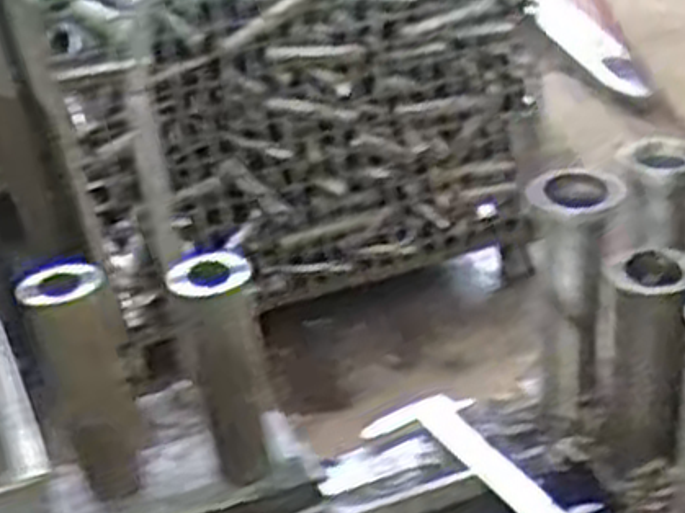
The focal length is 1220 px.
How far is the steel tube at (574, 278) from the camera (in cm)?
89.7
